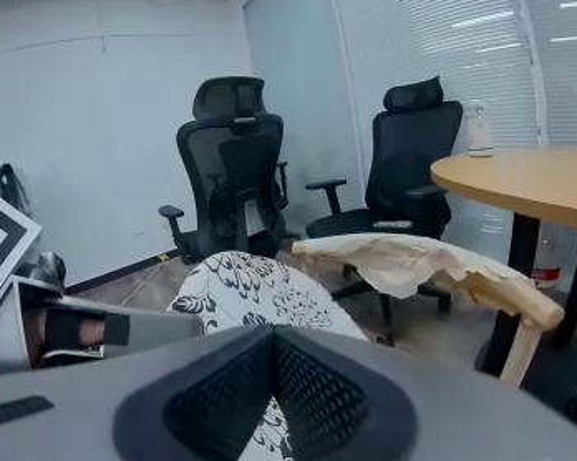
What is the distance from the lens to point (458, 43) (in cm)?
91.2

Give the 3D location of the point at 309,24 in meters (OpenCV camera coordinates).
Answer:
(0.168, -1.524, 1.498)

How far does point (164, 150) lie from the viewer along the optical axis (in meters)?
1.997

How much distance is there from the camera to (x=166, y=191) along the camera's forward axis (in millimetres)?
2079

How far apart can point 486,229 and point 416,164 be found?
528 mm

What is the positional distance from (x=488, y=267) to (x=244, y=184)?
3.052ft

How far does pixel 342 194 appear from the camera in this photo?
188.2 centimetres

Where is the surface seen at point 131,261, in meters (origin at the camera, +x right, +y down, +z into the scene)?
(-1.387, 0.296, 2.002)

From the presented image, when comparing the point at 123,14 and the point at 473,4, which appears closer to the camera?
the point at 473,4

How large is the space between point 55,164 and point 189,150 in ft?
5.320

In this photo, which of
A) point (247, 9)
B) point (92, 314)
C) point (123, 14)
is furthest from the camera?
point (247, 9)

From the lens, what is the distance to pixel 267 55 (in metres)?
1.933

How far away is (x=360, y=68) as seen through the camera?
53.89 inches

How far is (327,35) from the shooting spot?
1438 mm

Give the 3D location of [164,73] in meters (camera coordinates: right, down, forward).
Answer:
(-1.116, -1.400, 1.848)

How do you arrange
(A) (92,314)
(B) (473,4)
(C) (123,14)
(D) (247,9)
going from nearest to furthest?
(A) (92,314) < (B) (473,4) < (C) (123,14) < (D) (247,9)

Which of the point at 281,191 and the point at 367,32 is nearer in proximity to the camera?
the point at 367,32

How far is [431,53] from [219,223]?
139.2 cm

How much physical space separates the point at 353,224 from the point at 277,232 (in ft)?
1.211

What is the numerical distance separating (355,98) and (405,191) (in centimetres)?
74.6

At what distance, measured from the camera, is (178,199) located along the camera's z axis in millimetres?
2157

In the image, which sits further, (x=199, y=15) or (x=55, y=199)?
(x=199, y=15)

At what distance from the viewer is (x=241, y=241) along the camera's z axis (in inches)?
42.29
